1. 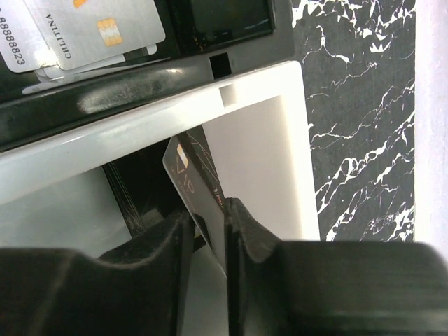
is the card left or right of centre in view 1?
Left.
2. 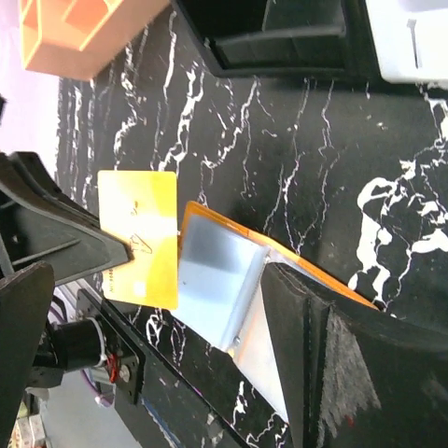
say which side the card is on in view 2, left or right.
Left.
